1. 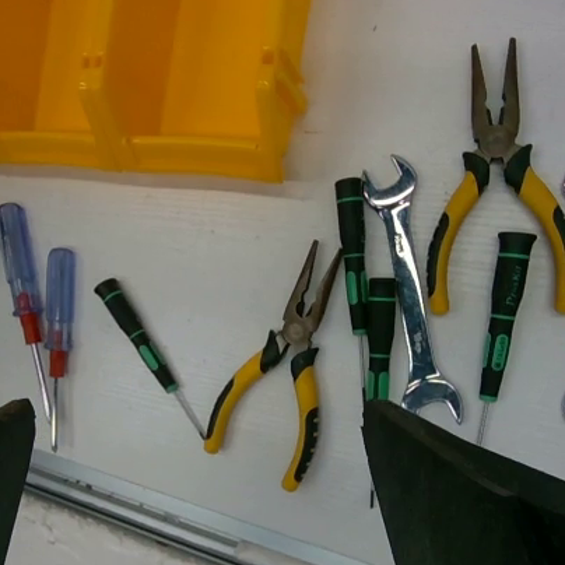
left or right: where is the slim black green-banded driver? Right
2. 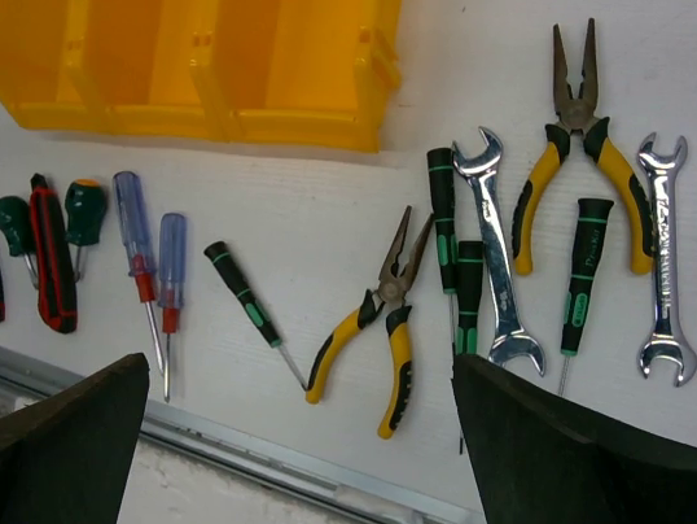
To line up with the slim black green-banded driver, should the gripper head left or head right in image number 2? Right
